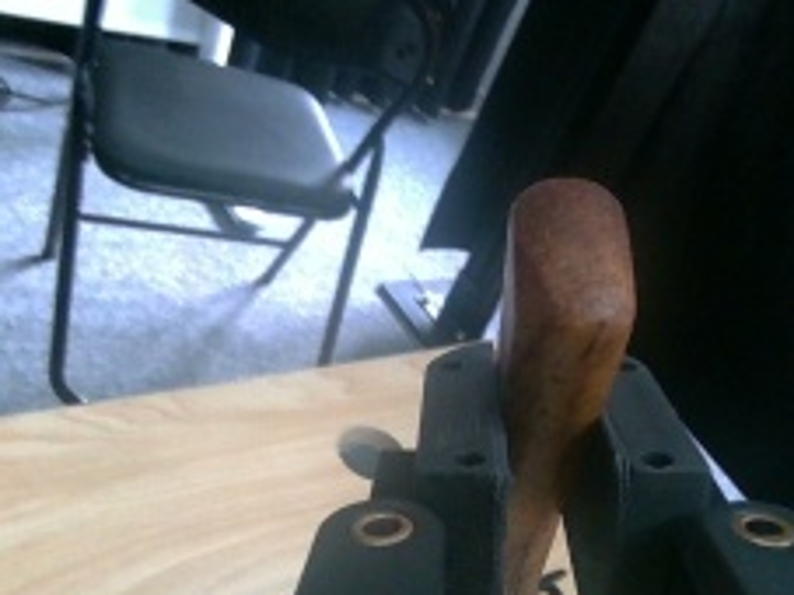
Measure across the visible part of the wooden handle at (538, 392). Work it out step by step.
Actual size ≈ 1.2 cm
Endpoints: (501, 392), (606, 392)
Apparent size = 606 - 501 = 105 px
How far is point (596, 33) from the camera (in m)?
1.317
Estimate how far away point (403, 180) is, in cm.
224.9
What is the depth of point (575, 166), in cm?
154.5
